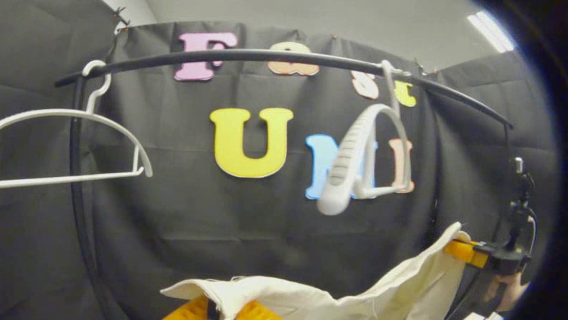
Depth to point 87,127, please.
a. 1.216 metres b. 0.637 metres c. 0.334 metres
b
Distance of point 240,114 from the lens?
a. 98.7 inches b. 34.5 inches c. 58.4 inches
b
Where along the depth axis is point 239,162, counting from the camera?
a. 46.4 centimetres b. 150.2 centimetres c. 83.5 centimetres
c
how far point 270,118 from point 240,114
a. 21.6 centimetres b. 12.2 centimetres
b
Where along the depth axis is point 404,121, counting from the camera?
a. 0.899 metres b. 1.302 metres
a
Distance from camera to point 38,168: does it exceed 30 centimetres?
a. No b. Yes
b
